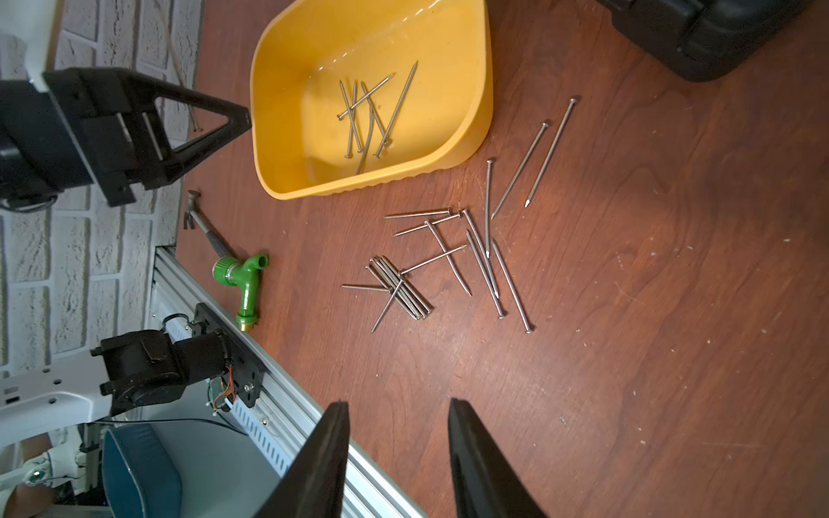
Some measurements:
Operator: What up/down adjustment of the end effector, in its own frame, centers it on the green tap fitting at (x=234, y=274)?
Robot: Down 0.118 m.
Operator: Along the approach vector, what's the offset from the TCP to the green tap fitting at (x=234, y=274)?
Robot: About 0.289 m.
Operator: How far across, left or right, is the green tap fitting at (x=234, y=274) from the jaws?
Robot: Left 0.235 m.
